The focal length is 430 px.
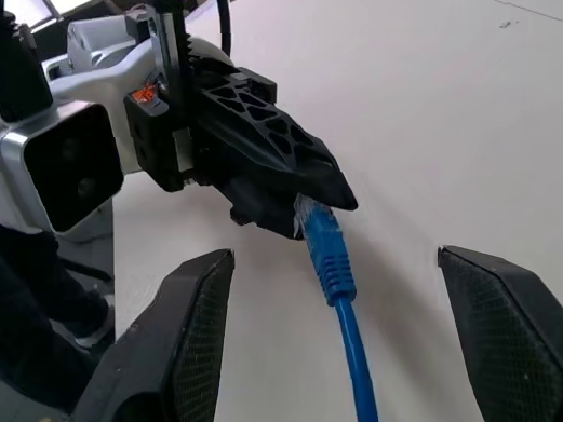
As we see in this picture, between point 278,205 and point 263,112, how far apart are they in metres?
0.035

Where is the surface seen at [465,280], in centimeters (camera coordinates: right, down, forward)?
(3.8, 1.4, 8.7)

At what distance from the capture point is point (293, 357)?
0.197 metres

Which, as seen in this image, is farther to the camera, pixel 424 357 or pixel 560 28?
pixel 560 28

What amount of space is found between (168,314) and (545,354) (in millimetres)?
58

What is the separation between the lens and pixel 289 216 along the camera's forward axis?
156mm

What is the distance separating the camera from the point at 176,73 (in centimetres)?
16.2

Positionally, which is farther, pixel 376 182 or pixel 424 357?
pixel 376 182

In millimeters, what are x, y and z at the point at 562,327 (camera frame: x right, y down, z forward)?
(43, 18, 62)

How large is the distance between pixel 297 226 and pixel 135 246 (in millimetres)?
184

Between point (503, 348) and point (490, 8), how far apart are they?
0.382 meters

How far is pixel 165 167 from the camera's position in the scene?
177mm

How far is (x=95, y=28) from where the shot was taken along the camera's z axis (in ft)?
0.714

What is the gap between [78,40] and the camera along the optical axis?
218mm

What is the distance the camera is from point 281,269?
0.770ft

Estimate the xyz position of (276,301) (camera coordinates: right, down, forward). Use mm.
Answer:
(-3, 47, 221)

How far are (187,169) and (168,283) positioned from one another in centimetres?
11.5

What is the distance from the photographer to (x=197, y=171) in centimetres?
18.3

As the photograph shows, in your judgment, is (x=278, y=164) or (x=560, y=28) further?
(x=560, y=28)

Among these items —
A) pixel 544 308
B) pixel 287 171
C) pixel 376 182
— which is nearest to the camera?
pixel 544 308

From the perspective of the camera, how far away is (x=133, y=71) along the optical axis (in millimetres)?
187

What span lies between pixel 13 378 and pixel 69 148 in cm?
97.8

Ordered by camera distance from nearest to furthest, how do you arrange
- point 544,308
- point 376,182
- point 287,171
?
1. point 544,308
2. point 287,171
3. point 376,182
